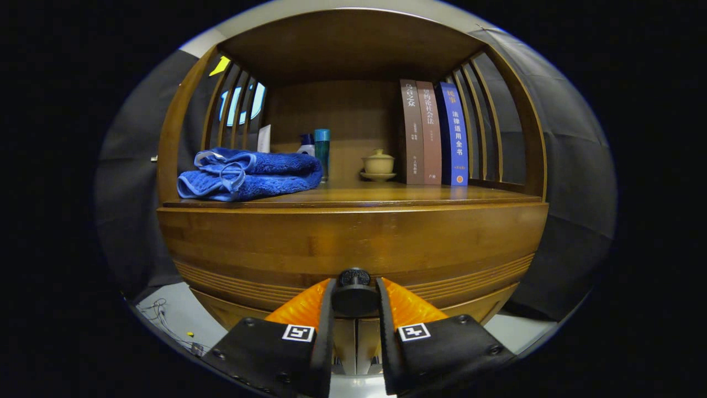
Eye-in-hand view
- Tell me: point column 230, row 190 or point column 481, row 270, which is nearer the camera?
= point column 230, row 190
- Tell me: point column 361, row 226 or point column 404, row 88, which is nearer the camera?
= point column 361, row 226
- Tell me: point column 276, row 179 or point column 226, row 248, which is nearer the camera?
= point column 226, row 248
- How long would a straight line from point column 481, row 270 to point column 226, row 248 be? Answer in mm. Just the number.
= 261
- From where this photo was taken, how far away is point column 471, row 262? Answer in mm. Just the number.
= 149
